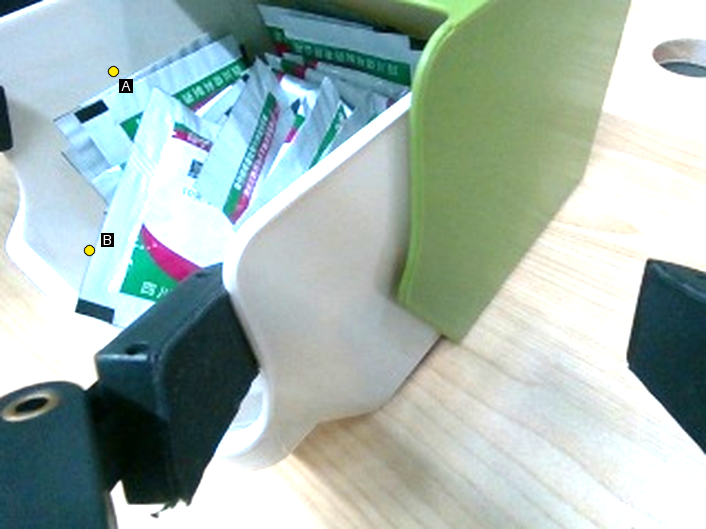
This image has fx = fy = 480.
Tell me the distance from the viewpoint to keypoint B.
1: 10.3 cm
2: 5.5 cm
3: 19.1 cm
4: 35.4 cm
3
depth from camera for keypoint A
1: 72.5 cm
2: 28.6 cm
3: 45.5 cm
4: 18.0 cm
4
